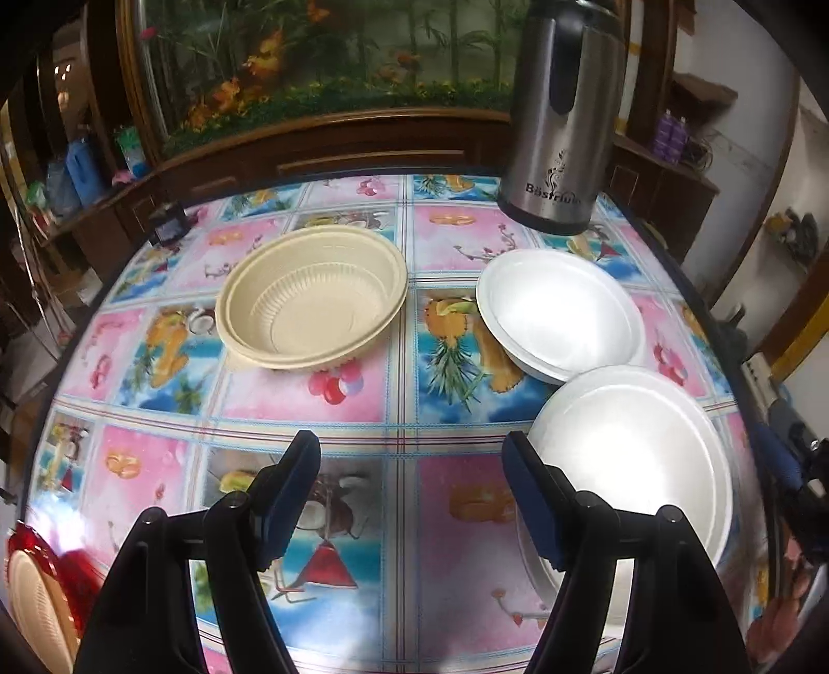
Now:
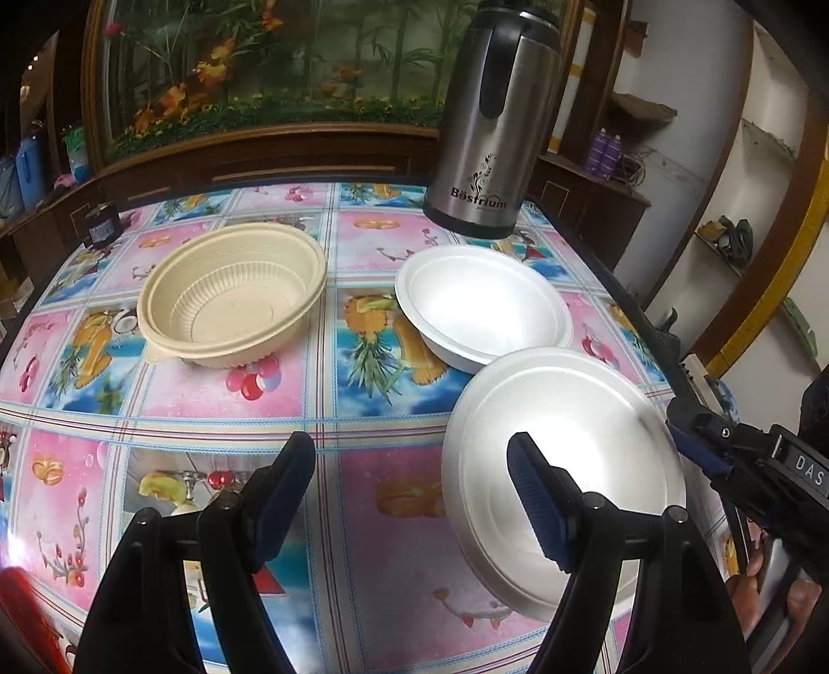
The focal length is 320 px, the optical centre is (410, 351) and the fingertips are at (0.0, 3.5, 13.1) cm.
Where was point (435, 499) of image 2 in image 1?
[504, 505]
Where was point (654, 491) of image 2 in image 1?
[705, 509]
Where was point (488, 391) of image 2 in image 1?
[565, 407]
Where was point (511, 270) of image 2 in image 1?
[588, 275]
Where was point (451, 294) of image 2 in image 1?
[530, 300]
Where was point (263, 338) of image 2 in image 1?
[348, 349]
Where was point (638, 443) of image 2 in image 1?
[695, 461]
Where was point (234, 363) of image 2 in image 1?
[317, 368]
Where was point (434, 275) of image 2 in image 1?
[514, 281]
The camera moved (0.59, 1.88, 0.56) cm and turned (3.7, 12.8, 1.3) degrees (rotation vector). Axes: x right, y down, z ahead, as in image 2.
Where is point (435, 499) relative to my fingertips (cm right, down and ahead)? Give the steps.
Match in image 1: (504, 505)
Lens distortion: too large to triangulate
Depth by eye ≈ 16.0 cm
Right of the camera ≈ 1.3 cm
Down from the camera ≈ 8.0 cm
Offset = (right, down, depth) − fingertips = (1.3, 8.0, 16.0) − (0.0, 3.5, 13.1) = (1.3, 4.5, 2.9) cm
Between the fingers? no
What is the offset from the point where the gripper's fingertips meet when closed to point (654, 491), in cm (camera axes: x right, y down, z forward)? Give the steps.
Match in image 1: (705, 509)
Lens distortion: too large to triangulate
Depth by eye ≈ 13.1 cm
Right of the camera ≈ 14.0 cm
Down from the camera ≈ 8.1 cm
Offset = (right, down, depth) − fingertips = (14.0, 8.1, 13.1) − (0.0, 3.5, 13.1) = (14.0, 4.6, 0.0) cm
Between the fingers? no
